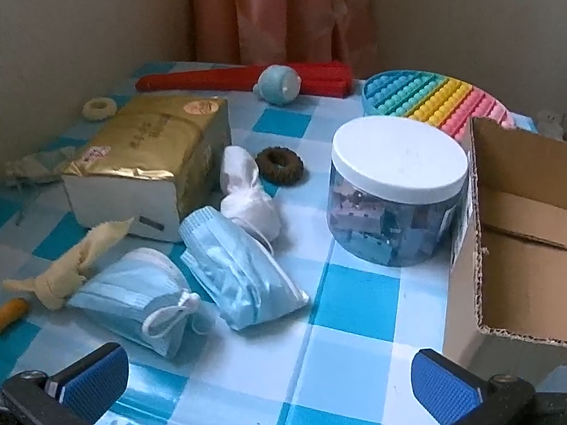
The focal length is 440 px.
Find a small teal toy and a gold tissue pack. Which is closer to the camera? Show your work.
Small teal toy: at (278, 86), depth: about 46.0 cm
Gold tissue pack: at (150, 166), depth: about 28.7 cm
Comparison: 28.7 < 46.0
Closer: gold tissue pack
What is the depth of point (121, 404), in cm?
22.2
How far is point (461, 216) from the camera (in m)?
0.280
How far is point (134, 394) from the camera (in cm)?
22.8
